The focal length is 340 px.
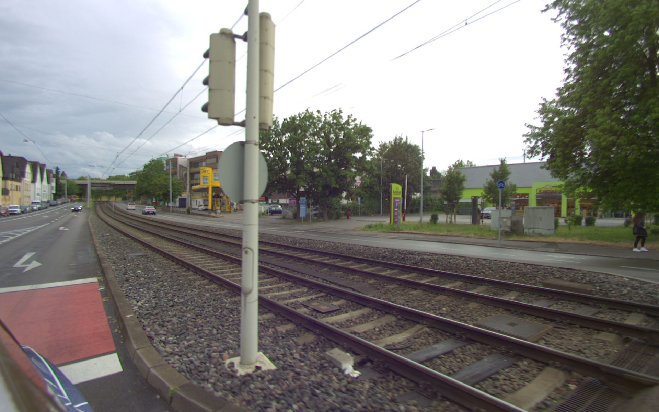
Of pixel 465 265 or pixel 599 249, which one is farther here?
pixel 599 249

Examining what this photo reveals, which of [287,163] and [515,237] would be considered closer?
[515,237]

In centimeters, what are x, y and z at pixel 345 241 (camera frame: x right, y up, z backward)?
(103, -174, -1646)

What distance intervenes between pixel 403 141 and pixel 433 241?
4354 cm

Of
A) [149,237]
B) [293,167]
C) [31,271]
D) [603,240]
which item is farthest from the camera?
[293,167]

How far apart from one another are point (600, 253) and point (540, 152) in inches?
237

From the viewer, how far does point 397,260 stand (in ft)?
34.9

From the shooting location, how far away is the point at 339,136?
1398 inches

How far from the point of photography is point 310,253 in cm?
1312

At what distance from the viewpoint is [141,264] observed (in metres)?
9.21

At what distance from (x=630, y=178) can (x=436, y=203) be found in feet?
180

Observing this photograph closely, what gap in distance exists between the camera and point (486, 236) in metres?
19.1

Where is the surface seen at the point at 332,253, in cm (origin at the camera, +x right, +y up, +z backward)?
(28, -167, -1217)

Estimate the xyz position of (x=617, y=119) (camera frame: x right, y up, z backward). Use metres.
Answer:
(11.58, 3.28, -13.55)

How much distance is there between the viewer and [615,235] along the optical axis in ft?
56.7

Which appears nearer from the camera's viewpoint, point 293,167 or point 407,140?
point 293,167

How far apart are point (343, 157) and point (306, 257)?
25.4 metres

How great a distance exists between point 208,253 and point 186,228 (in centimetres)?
1633

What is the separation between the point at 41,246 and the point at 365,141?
3084cm

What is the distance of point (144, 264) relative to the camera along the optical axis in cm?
926

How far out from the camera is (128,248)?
13.6m

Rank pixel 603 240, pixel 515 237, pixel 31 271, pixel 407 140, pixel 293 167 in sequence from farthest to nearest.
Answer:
1. pixel 407 140
2. pixel 293 167
3. pixel 515 237
4. pixel 603 240
5. pixel 31 271

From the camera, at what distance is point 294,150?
1390 inches
